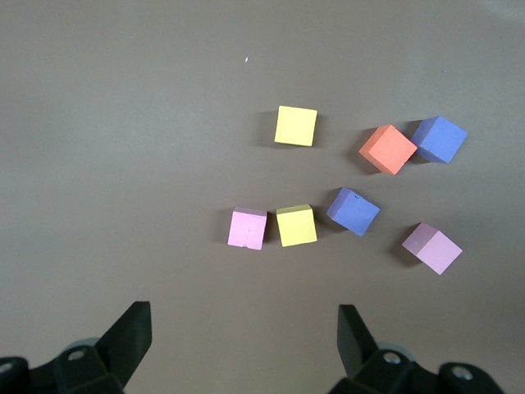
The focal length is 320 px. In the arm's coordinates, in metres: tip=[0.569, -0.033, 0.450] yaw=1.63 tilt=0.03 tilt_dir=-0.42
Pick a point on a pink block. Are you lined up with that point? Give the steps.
Pink block: at (248, 222)
Spot straight below the gripper: (263, 205)
Error right in the image: about -0.024 m
Error up in the image: about -0.022 m
Image right, in the arm's axes = (cos(yaw), sin(yaw)) = (cos(1.63), sin(1.63)) = (-0.059, 0.998)
Image up, in the arm's axes = (-sin(yaw), cos(yaw)) = (-0.998, -0.059)
Move = error right * image right + error up * image up = -0.024 * (-0.059, 0.998) + (-0.022) * (-0.998, -0.059) = (0.023, -0.023) m
New position = tip + move = (0.569, -0.033) + (0.023, -0.023) = (0.592, -0.056) m
Length of the move = sqrt(0.023^2 + (-0.023)^2) = 0.033 m
Lined up (within 0.02 m)? 0.033 >= 0.02, so no
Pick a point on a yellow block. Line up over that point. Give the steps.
Yellow block: at (296, 223)
Spot straight below the gripper: (263, 205)
Error right in the image: about 0.060 m
Error up in the image: about -0.026 m
Image right, in the arm's axes = (cos(yaw), sin(yaw)) = (cos(1.63), sin(1.63)) = (-0.059, 0.998)
Image up, in the arm's axes = (-sin(yaw), cos(yaw)) = (-0.998, -0.059)
Move = error right * image right + error up * image up = 0.060 * (-0.059, 0.998) + (-0.026) * (-0.998, -0.059) = (0.022, 0.061) m
New position = tip + move = (0.569, -0.033) + (0.022, 0.061) = (0.591, 0.028) m
Length of the move = sqrt(0.022^2 + 0.061^2) = 0.065 m
Lined up to begin with (within 0.02 m)? 0.065 >= 0.02, so no
